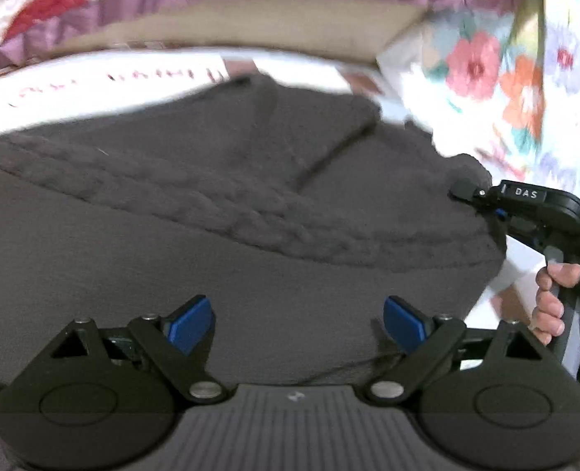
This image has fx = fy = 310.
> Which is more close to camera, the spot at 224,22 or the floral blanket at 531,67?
I'd say the spot at 224,22.
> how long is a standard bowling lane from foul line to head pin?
60 feet
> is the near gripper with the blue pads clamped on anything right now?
No, its jaws are spread apart and aren't clamped on anything.
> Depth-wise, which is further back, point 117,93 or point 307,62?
Point 307,62 is further away.
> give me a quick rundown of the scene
A large dark grey piece of fabric is spread out in front of an open black gripper with blue pads. On the right, a hand holds another black tool up against the edge of the fabric. Patterned cloths lie behind it.
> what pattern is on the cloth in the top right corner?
It has a colorful flower print on a light background.
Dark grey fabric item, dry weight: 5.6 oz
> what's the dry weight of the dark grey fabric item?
The dark grey fabric item has a dry weight of 5.6 oz.
